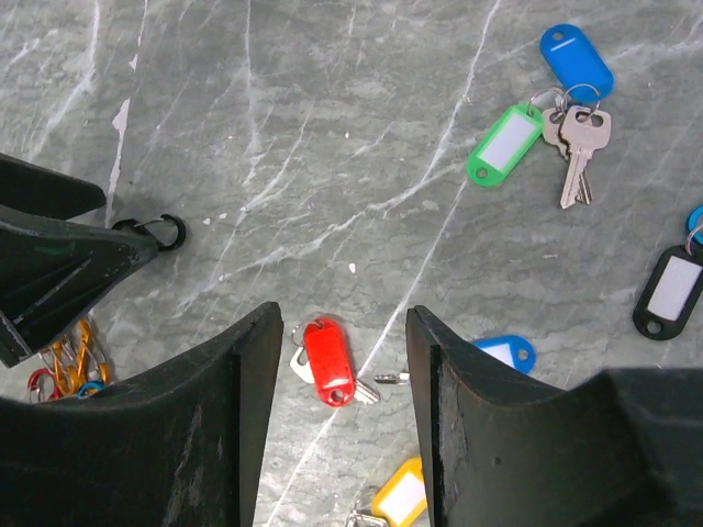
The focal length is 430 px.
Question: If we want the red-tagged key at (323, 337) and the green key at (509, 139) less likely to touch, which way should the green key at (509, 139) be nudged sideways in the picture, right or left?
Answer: right

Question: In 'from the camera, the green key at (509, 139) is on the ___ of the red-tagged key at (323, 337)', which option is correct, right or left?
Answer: right

